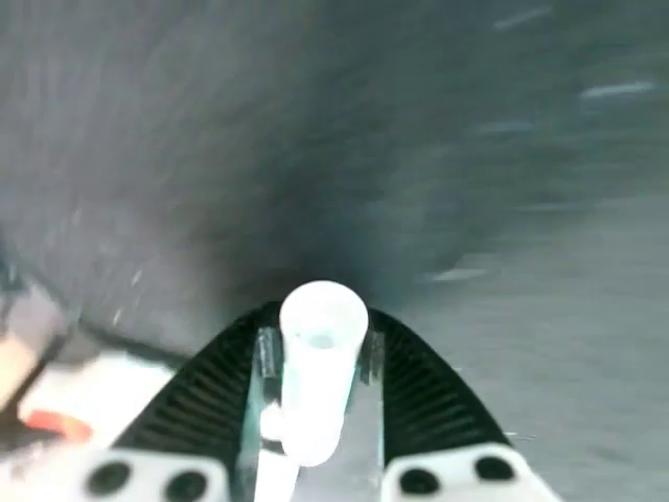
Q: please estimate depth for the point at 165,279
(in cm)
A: 13.6 centimetres
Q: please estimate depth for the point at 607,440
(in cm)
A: 14.9 centimetres
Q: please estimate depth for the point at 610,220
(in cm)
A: 9.6 centimetres
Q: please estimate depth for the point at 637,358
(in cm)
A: 12.2 centimetres
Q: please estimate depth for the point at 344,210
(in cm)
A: 10.6 centimetres
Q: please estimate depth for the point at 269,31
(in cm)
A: 8.3 centimetres
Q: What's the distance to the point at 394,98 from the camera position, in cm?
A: 8.6 centimetres
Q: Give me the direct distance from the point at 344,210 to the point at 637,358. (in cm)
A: 8.5 centimetres
